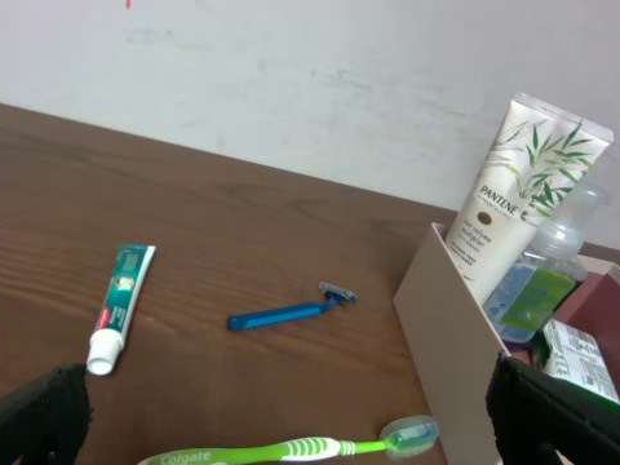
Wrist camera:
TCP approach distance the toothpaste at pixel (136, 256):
23.6 cm
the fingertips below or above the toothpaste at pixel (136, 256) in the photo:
Below
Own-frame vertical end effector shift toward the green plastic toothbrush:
Down
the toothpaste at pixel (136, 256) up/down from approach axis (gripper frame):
Down 9.9 cm
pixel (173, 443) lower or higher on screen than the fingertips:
Lower
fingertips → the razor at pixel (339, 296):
29.9 cm
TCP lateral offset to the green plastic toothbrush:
Right 8.4 cm
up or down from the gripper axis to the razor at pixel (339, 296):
Down
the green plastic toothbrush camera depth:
26.8 cm
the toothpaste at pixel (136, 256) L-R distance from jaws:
Left 12.1 cm
